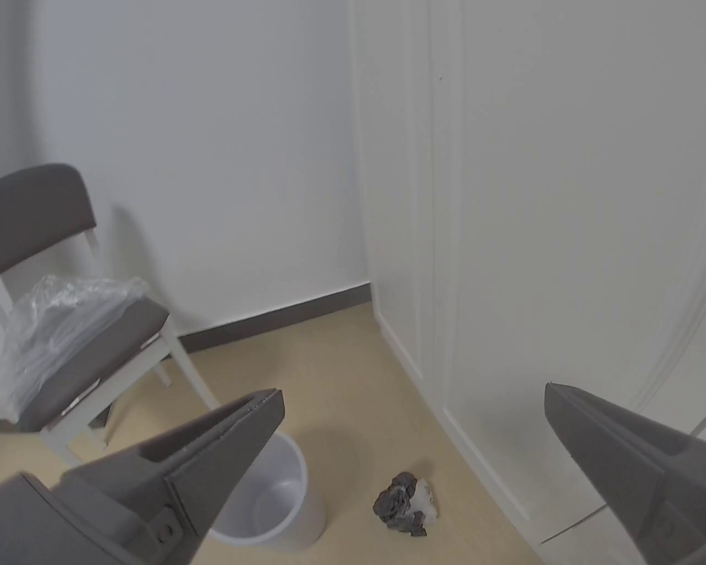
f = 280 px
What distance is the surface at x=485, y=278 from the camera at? Approximately 33 centimetres.
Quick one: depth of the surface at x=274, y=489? Close to 61 centimetres.
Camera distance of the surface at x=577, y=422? Maybe 6 centimetres.
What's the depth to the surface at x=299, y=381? About 92 centimetres.
